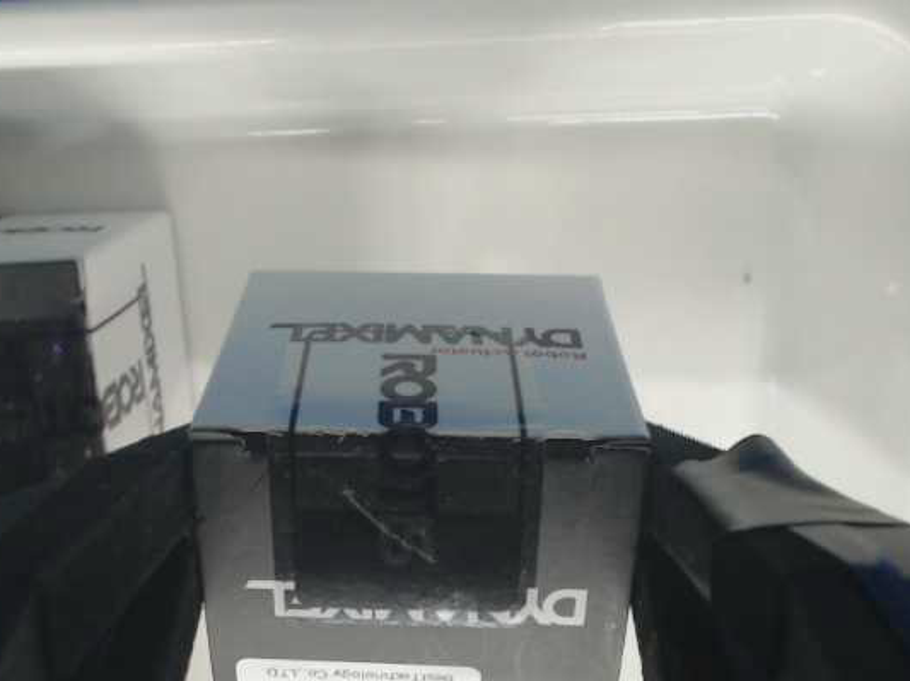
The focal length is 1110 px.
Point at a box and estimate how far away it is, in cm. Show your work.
Location: (424, 444)
Endpoints: (197, 490), (641, 497)
Size in pixels = √((641 - 197)² + (497 - 490)²) = 444 px
Real size ≈ 5.6 cm
Depth = focal length × real size / size in pixels = 1110 × 5.6 / 444 = 14.0 cm
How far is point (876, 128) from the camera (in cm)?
20.8
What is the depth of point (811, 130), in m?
0.218
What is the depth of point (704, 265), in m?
0.229
